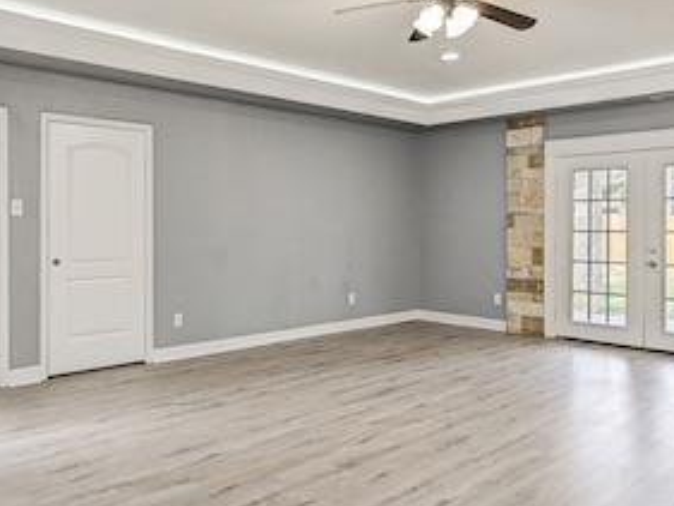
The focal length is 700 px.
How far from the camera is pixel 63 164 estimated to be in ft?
18.8

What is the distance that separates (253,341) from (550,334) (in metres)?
3.27

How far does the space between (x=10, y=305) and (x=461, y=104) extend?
16.9 ft

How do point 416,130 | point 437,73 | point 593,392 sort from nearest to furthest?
point 593,392 < point 437,73 < point 416,130

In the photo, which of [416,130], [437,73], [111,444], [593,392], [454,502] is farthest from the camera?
[416,130]

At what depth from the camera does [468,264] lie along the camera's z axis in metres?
8.64

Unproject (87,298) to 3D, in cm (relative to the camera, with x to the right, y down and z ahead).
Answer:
(-213, 38, 592)

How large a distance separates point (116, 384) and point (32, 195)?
1.66 m

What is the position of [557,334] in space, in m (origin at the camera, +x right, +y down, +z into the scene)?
(2.42, 0.89, 7.76)

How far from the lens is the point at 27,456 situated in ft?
12.7

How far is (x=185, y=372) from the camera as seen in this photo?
5.99m

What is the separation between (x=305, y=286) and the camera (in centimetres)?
776

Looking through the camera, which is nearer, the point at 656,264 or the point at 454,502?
the point at 454,502

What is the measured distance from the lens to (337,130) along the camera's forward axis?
8030 millimetres

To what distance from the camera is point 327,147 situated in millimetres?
7933

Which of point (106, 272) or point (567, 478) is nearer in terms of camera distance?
point (567, 478)

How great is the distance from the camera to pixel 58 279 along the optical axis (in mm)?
5743

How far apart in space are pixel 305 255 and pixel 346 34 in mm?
2897

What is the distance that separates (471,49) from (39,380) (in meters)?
4.51

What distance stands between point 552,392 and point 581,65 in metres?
3.14

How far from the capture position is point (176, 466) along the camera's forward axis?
3.73 m

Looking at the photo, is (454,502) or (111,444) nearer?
(454,502)

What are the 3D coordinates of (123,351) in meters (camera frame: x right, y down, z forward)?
(-1.89, 0.86, 6.17)
